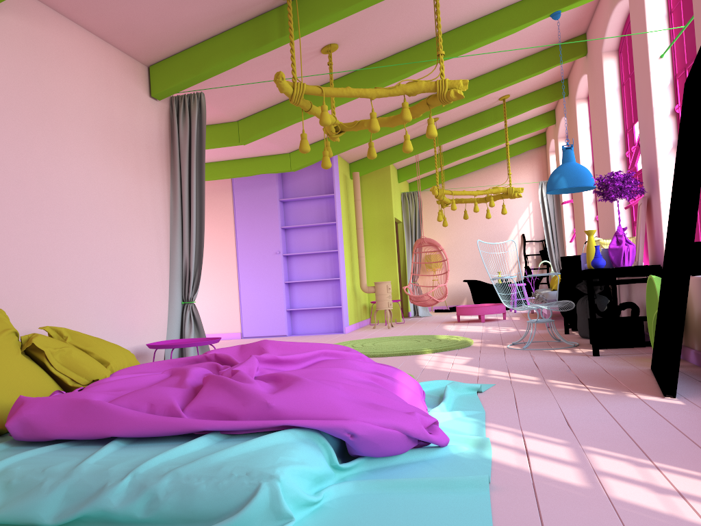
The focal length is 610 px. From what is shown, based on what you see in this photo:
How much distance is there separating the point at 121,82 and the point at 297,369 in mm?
3212

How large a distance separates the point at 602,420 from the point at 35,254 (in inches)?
143

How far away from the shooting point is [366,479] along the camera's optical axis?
8.42 feet

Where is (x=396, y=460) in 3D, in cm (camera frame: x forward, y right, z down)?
(275, 21, 86)

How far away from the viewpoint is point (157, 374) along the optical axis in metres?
3.25

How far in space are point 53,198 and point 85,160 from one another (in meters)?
0.50

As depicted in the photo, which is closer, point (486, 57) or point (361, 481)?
point (361, 481)

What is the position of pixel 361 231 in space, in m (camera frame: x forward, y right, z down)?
(10.83, 0.20, -0.69)

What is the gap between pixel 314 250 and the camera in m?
10.5

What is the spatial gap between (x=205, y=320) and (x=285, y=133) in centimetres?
385

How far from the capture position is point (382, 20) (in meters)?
6.18

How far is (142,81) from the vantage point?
5.46 meters

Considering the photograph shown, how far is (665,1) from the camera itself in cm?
560

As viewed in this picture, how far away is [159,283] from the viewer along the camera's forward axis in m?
5.49

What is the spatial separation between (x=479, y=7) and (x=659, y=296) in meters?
3.74

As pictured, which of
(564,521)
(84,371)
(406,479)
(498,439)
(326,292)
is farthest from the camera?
(326,292)

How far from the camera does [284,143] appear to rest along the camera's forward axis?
29.4ft

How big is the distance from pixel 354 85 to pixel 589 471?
223 inches

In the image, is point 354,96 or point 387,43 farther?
point 387,43

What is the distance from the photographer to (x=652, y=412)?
3.39m

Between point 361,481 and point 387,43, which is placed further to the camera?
point 387,43

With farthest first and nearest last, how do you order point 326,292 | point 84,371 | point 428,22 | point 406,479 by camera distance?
point 326,292 > point 428,22 > point 84,371 > point 406,479

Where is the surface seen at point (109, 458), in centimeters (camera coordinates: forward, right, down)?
(236, -94, 73)
